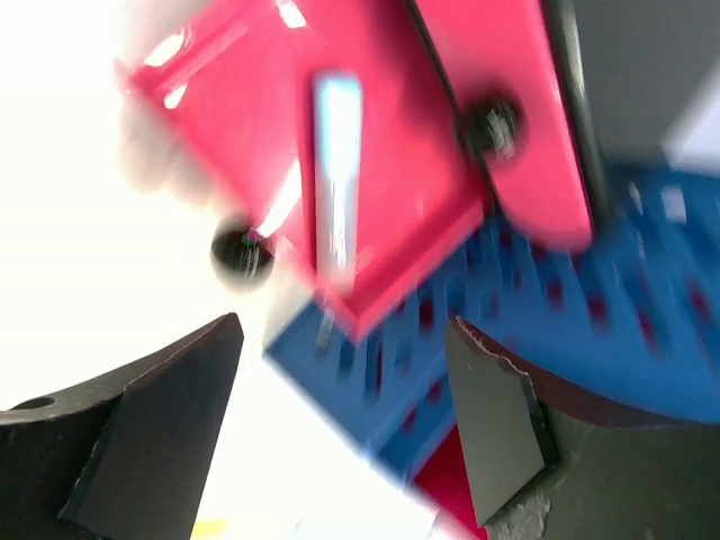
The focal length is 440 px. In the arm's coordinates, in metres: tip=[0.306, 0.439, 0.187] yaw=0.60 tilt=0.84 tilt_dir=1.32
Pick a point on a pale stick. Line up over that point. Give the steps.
Pale stick: at (338, 158)
Spot straight below the gripper: (235, 262)
Offset right in the image ≈ 0.057 m
Offset up in the image ≈ 0.045 m
Image right, in the arm's axes = (cos(yaw), sin(yaw)) = (cos(0.60), sin(0.60)) = (0.825, 0.565)
Image up, in the arm's axes = (-sin(yaw), cos(yaw)) = (-0.565, 0.825)
Move = offset right × image right + offset up × image up = 0.057 × (0.825, 0.565) + 0.045 × (-0.565, 0.825) = (0.022, 0.069) m
Goal = tip + move = (0.306, 0.439) + (0.022, 0.069) = (0.328, 0.508) m
Distance to move = √(0.022² + 0.069²) = 0.072 m
Already lined up (within 0.02 m)? 0.072 ≥ 0.02, so no
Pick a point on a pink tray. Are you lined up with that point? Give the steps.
Pink tray: at (383, 146)
Spot straight below the gripper: (235, 262)
Offset right in the image ≈ 0.101 m
Offset up in the image ≈ 0.047 m
Image right, in the arm's axes = (cos(yaw), sin(yaw)) = (cos(0.60), sin(0.60)) = (0.825, 0.565)
Image up, in the arm's axes = (-sin(yaw), cos(yaw)) = (-0.565, 0.825)
Move = offset right × image right + offset up × image up = 0.101 × (0.825, 0.565) + 0.047 × (-0.565, 0.825) = (0.057, 0.096) m
Goal = tip + move = (0.306, 0.439) + (0.057, 0.096) = (0.363, 0.535) m
Distance to move = √(0.057² + 0.096²) = 0.112 m
Lined up (within 0.02 m)? 0.112 ≥ 0.02, so no
